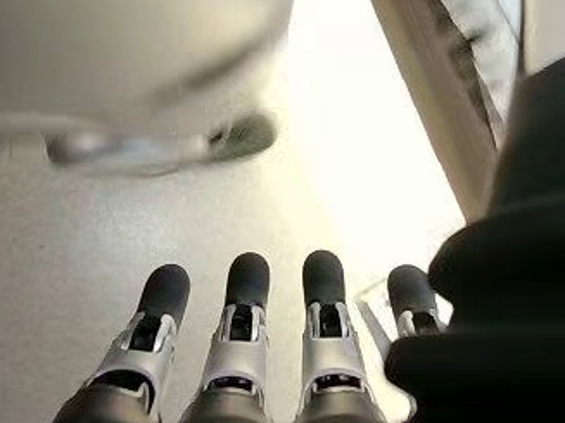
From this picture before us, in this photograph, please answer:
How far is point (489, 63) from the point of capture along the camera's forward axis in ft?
1.27

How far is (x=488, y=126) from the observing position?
41.7cm

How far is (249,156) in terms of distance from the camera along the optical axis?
0.55 meters

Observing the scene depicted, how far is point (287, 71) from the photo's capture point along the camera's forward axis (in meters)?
0.55

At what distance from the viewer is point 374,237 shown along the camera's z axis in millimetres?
599

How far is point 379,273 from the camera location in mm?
608

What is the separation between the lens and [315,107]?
55.9 centimetres

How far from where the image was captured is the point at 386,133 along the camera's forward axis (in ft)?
1.89

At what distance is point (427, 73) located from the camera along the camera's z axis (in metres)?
0.44
